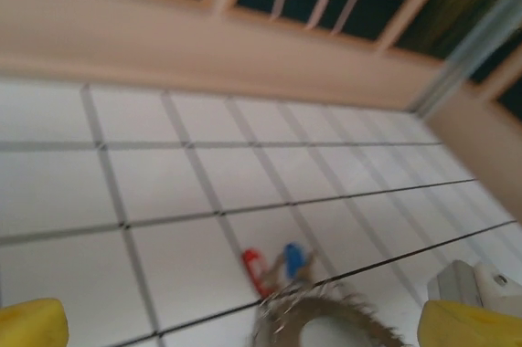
Query: Quick one: depth of the blue key at <292, 258> (cm)? Digits only.
Result: 37.5
Query: I need the approach-axis distance from the fingertips to the red key at <254, 268>. Measure in cm. Digits only.
Result: 20.7
Query: How far sideways must you move the gripper to be aligned with the red key at <254, 268> (cm)? Digits only. Use signs: + is left.
Result: -1.4
Query: The gripper needs to line up with the blue key at <292, 258>; what side-to-side move does that take (cm)? Digits only. Use signs: + is left.
Result: -5.4
